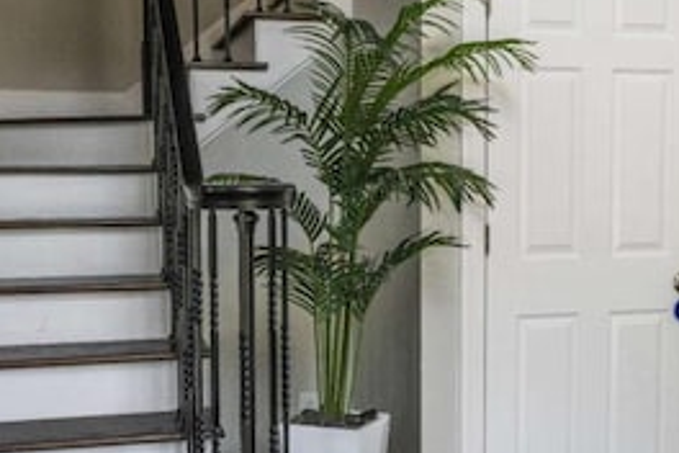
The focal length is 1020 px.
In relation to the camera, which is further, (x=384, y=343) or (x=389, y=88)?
(x=384, y=343)

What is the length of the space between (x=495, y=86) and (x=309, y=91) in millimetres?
884

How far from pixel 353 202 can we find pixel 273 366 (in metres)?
0.60

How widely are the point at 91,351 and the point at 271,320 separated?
88cm

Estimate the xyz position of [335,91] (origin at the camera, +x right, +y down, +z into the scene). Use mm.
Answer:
(-8, -395, 3019)

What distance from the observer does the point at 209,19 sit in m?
5.00

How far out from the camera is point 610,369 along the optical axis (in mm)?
3291

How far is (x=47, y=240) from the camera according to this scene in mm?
3558

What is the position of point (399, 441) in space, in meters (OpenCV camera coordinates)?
(0.21, 0.73, 3.43)

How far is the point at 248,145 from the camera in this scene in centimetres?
388

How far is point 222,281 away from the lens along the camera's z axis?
13.4ft

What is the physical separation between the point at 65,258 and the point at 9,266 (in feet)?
0.61

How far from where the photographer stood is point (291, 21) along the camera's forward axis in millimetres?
3798

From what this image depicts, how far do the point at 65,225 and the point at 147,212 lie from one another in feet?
1.09

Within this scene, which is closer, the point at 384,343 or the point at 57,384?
the point at 57,384

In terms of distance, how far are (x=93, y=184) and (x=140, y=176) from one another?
167 mm

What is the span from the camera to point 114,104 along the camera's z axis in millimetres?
4932

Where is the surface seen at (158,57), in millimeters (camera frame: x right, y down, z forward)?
(-601, -561, 3483)

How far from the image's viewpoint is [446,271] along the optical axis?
3171 millimetres

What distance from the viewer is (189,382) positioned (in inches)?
108
